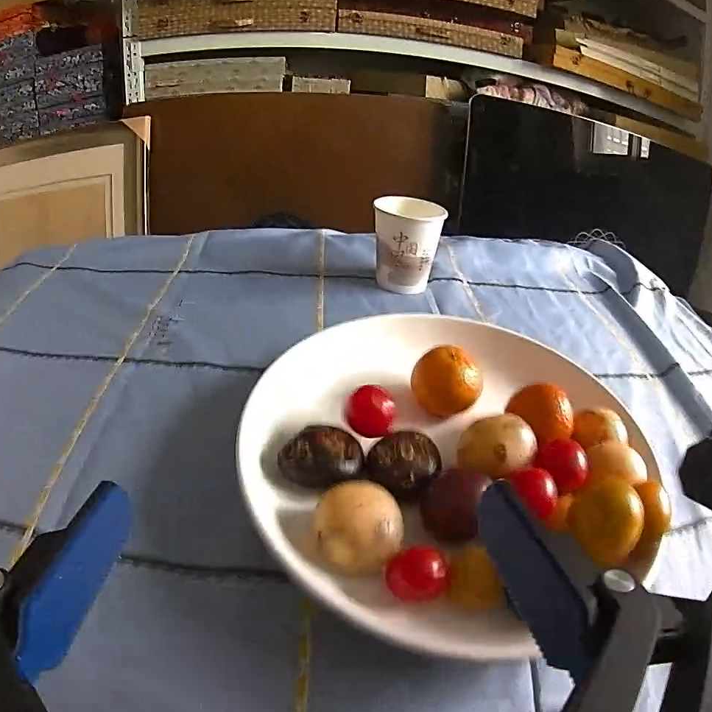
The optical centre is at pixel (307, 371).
Operator: Please provide the camera-relative position of the paper cup as an (x, y, z) triple in meters, using the convention x right, y down, z forward.
Robot: [0.100, -0.113, 0.409]
